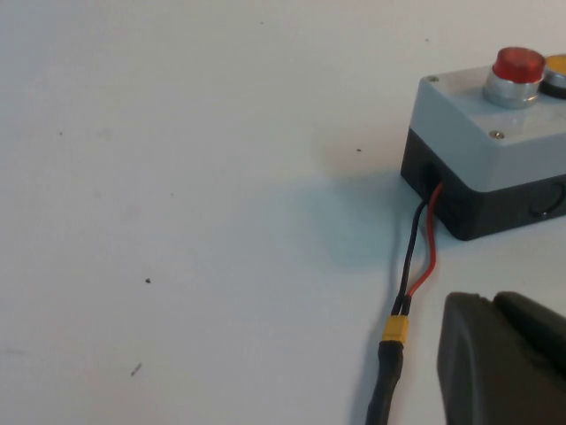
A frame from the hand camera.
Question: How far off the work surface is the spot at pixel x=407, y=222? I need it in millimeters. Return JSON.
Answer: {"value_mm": 0}

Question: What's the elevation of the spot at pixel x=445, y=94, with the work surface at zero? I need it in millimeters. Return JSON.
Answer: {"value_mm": 68}

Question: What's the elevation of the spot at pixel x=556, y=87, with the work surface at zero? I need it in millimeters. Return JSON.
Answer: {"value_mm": 73}

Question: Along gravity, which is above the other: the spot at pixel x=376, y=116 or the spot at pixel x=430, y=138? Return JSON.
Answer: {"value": "spot at pixel x=430, y=138"}

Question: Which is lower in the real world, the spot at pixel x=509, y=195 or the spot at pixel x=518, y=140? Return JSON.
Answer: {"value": "spot at pixel x=509, y=195"}

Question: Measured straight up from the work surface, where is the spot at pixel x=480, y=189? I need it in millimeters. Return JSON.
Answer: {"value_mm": 37}

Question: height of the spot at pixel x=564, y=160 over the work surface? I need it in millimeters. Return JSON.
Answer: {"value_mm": 45}

